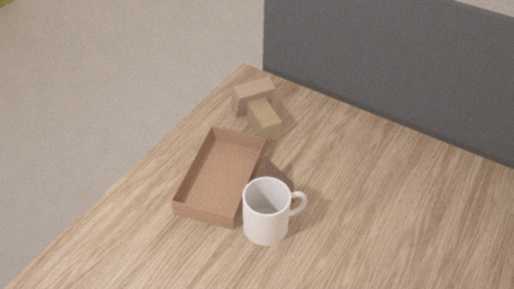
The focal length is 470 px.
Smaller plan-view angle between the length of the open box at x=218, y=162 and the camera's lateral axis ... 73 degrees
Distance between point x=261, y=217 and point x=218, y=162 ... 23.5 centimeters
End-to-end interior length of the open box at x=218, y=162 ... 20.8 centimeters
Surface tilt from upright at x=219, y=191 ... 90 degrees
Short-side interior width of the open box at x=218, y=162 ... 12.0 centimeters
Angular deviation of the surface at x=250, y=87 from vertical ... 74 degrees
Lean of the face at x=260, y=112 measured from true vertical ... 89 degrees
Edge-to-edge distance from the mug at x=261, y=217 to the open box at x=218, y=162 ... 1.2 centimeters
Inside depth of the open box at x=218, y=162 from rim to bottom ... 4.0 centimeters
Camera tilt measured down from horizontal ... 47 degrees
